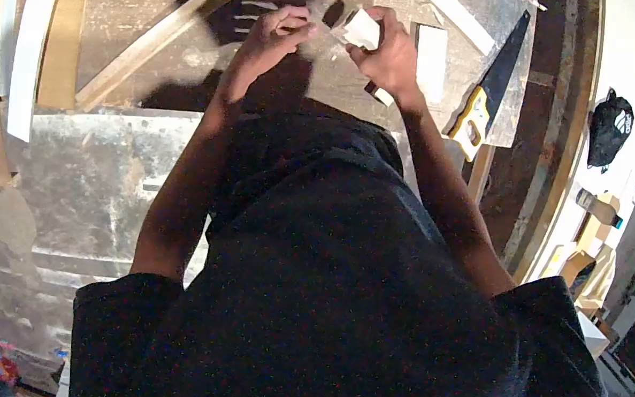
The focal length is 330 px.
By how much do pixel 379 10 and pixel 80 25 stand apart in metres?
0.512

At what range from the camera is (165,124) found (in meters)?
1.201

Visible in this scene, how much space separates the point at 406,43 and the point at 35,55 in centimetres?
61.3

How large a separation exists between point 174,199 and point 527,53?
824 mm

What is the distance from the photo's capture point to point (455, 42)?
60.1 centimetres

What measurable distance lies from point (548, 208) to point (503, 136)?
1.882 feet

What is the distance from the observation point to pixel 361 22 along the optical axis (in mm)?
437

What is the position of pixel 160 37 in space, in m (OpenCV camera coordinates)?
(-0.258, -0.262, 0.456)

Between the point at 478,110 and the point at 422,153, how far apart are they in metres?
0.334

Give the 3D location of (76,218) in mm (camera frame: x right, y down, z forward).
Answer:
(-1092, 130, 1228)

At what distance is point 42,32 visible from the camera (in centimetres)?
35.5

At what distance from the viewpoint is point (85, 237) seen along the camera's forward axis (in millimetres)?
1268

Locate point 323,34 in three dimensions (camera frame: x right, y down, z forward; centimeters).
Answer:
(1.5, -28.6, 53.4)

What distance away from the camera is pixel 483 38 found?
0.597 m

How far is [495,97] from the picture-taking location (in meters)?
0.669

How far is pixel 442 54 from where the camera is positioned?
589mm

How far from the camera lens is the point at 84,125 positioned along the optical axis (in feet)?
3.390
